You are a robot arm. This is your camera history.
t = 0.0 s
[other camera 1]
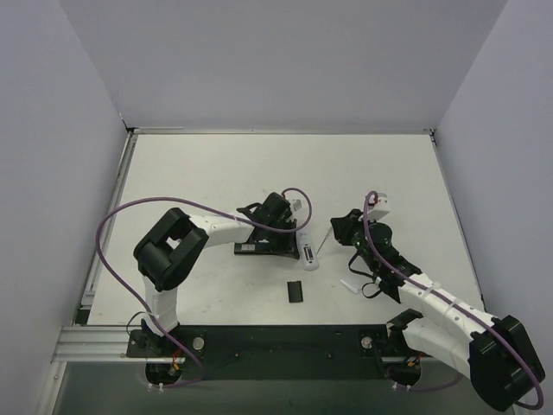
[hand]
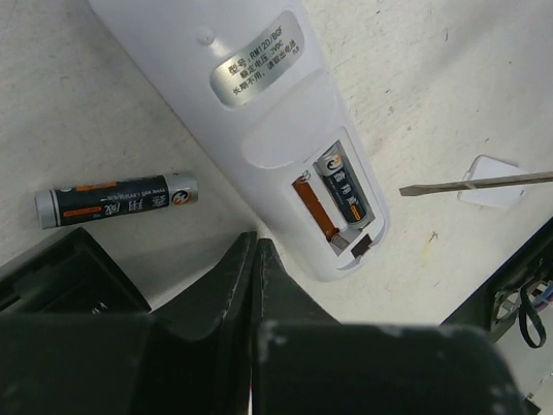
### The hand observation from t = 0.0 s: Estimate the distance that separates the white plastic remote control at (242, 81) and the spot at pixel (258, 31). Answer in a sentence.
In the real scene, the white plastic remote control at (242, 81) and the spot at pixel (258, 31) are separated by 0.012 meters, point to point.

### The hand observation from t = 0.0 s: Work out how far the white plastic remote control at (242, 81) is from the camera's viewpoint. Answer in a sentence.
The distance from the camera to the white plastic remote control at (242, 81) is 0.097 meters.

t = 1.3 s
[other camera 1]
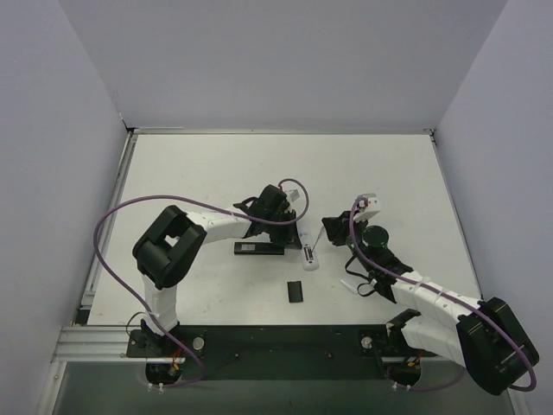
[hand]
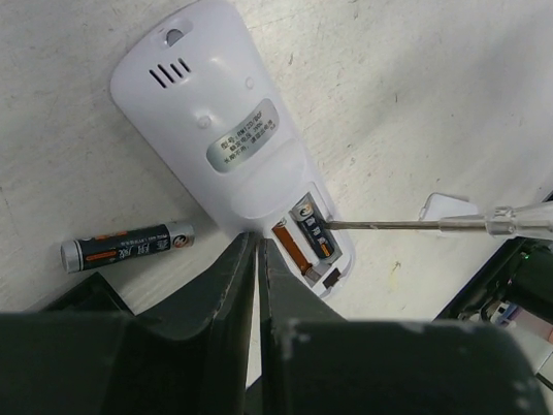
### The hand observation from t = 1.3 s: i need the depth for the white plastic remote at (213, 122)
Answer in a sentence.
In camera coordinates, the white plastic remote at (213, 122) has a depth of 0.116 meters.

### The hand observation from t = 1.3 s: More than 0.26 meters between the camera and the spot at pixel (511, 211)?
Nope

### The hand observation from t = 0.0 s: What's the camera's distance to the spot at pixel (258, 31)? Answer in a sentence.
Looking through the camera, the spot at pixel (258, 31) is about 0.093 meters away.

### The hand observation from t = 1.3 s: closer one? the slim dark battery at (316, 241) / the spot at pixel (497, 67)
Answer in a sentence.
Of the slim dark battery at (316, 241) and the spot at pixel (497, 67), nearest the camera position is the slim dark battery at (316, 241).

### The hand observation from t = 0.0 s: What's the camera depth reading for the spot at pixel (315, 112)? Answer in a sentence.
From where the picture was taken, the spot at pixel (315, 112) is about 0.115 meters away.

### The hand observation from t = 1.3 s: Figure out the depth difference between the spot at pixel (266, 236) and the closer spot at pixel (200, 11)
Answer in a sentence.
The spot at pixel (266, 236) is more remote from the camera than the spot at pixel (200, 11) by 0.045 meters.

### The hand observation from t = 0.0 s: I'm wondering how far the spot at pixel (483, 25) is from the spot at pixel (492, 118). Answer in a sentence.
Measured in 3D, the distance from the spot at pixel (492, 118) to the spot at pixel (483, 25) is 0.056 meters.

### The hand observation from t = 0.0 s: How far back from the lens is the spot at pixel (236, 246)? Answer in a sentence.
The range from the camera to the spot at pixel (236, 246) is 0.131 meters.

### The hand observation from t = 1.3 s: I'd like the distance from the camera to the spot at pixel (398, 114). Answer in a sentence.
From the lens, the spot at pixel (398, 114) is about 0.205 meters away.

